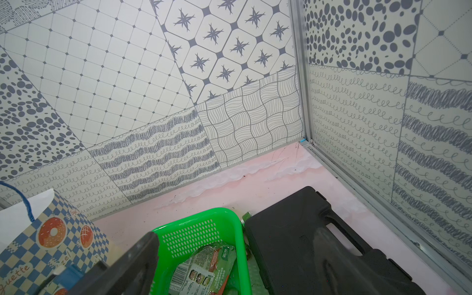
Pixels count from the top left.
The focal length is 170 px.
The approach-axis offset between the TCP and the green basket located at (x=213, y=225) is 8.3 in.
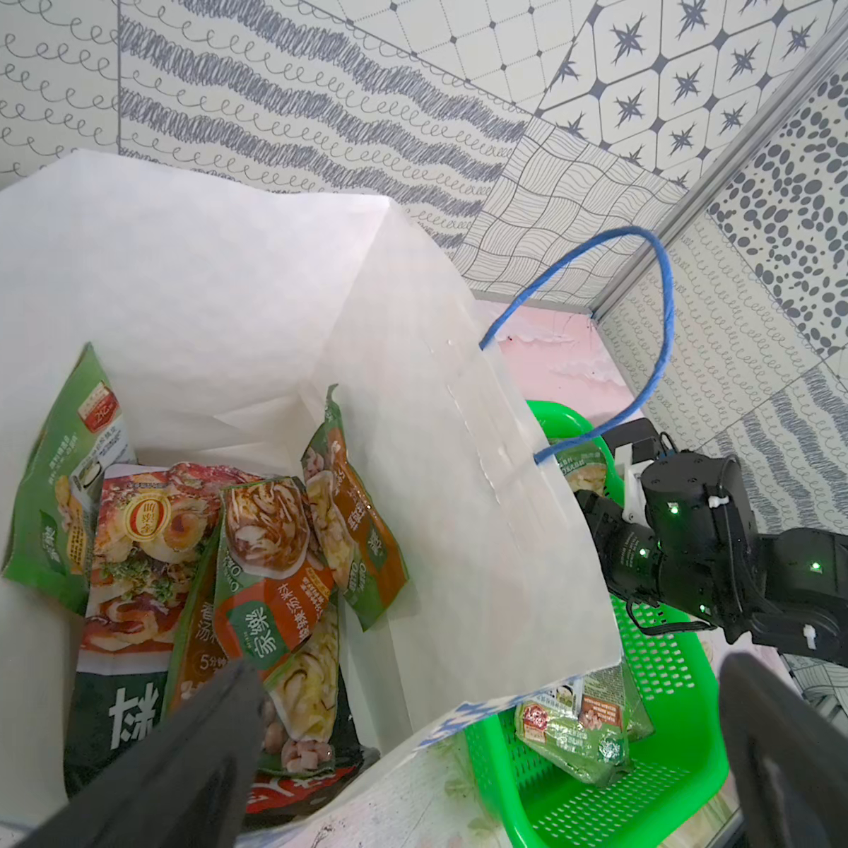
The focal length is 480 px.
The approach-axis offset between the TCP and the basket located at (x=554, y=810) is 5.9 in.
